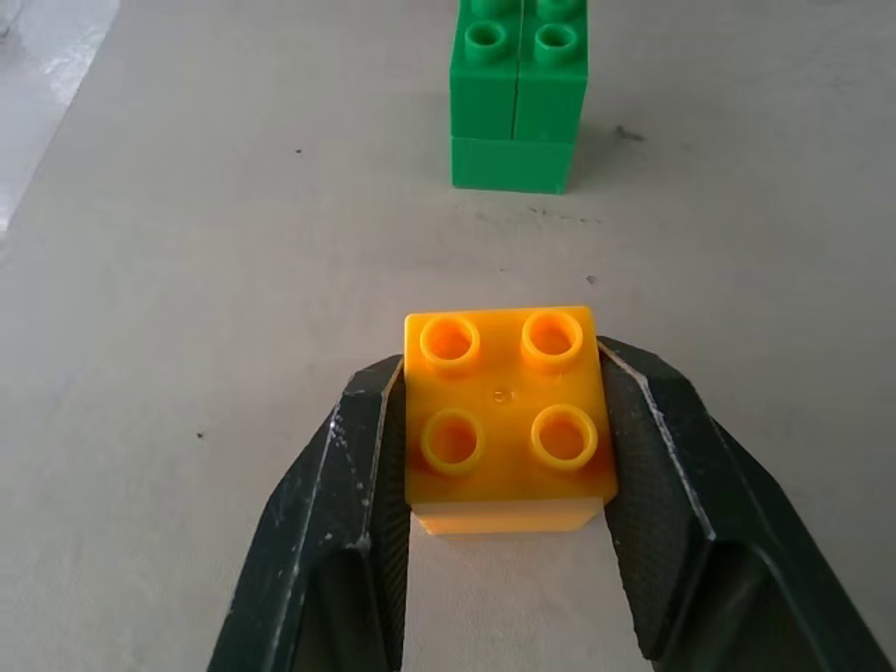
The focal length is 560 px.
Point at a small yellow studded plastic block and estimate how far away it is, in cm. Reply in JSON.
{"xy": [507, 419], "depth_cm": 8.7}
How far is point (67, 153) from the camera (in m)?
0.161
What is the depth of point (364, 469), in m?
0.066
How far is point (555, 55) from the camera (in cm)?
11.7
